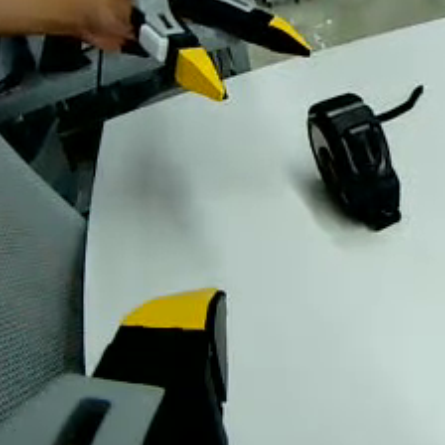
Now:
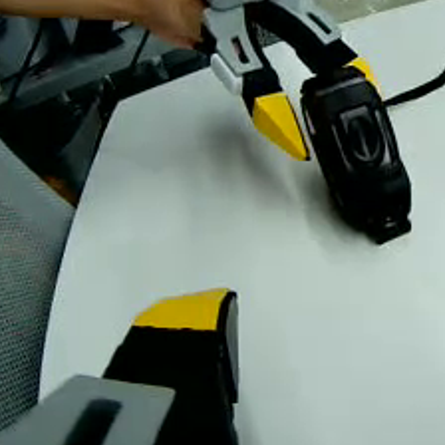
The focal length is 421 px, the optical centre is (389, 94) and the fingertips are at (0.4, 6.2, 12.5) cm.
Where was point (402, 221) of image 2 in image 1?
[395, 212]
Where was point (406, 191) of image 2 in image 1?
[396, 189]
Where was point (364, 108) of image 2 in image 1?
[367, 125]
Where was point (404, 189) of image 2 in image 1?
[395, 187]
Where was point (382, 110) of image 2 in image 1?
[379, 127]
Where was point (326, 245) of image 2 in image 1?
[330, 240]
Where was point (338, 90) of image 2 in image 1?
[346, 112]
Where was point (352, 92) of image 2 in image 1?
[357, 113]
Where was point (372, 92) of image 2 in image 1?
[370, 113]
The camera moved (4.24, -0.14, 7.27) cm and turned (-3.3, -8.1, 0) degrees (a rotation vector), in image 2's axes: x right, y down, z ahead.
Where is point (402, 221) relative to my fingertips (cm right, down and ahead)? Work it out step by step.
Same point in image 1: (395, 212)
Lens distortion: small
Corrected for the turn = (395, 212) rotated by (3.3, 8.1, 0) degrees = (455, 187)
Disparity in x = 455 - 402 = 53 px
Pixels from centre = 455 - 389 = 66 px
Depth = (focal length · move right - pixels from centre · move ahead) / disparity = (421 · 4.24 - 66 · 7.27) / 53 = (1785.04 - 479.82) / 53 = 1305.22 / 53 = 24.6 cm
Right of the camera ≈ 0.8 cm
Down from the camera ≈ 7.7 cm
From the fingertips = (right, down, depth) - fingertips = (0.8, 7.7, 24.6) - (0.4, 6.2, 12.5) = (0.4, 1.5, 12.1) cm
Between the fingers? no
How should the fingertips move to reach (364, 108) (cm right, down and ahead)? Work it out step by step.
Same point in image 1: (367, 125)
Lens distortion: small
Corrected for the turn = (367, 125) rotated by (3.3, 8.1, 0) degrees = (427, 101)
Disparity in x = 427 - 364 = 63 px
Pixels from centre = 427 - 389 = 38 px
Depth = (focal length · move right - pixels from centre · move ahead) / disparity = (421 · 4.24 - 38 · 7.27) / 63 = (1785.04 - 276.26) / 63 = 1508.78 / 63 = 23.9 cm
Right of the camera = (x - centre x) · depth / focal length = (364 - 389) · 23.9 / 421 = -1.4 cm
Down from the camera = (y - centre y) · depth / focal length = (108 - 94) · 23.9 / 421 = 0.8 cm
From the fingertips = (right, down, depth) - fingertips = (-1.4, 0.8, 23.9) - (0.4, 6.2, 12.5) = (-1.8, -5.4, 11.4) cm
Between the fingers? no
